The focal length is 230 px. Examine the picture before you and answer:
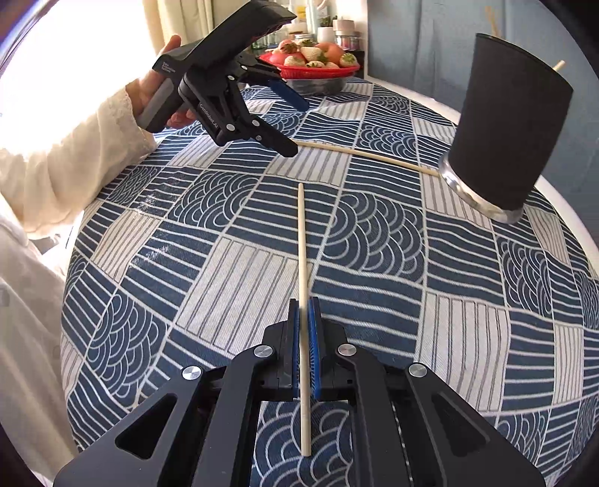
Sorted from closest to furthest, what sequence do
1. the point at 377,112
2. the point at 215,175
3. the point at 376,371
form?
the point at 376,371 → the point at 215,175 → the point at 377,112

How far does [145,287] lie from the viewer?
0.147 meters

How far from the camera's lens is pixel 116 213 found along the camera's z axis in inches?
8.09

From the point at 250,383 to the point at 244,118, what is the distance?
6.91 inches

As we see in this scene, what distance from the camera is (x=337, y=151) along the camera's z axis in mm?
224

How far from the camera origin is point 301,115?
276mm

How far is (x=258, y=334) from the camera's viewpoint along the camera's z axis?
124mm

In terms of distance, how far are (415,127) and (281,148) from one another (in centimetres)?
21.4

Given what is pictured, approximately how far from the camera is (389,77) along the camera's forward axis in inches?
16.54

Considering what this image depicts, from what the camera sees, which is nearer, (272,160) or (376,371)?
(376,371)

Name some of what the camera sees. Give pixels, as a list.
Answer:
- cup (505, 124)

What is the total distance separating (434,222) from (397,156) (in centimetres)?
9.4

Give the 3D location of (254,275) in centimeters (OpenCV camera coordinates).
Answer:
(-2.8, 1.7, 14.6)

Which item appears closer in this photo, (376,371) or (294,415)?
(376,371)

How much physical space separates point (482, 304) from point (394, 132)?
23.2 cm

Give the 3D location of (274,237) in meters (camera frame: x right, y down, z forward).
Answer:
(-0.017, -0.009, 0.164)

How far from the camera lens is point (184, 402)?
50mm

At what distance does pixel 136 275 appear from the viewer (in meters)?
0.153
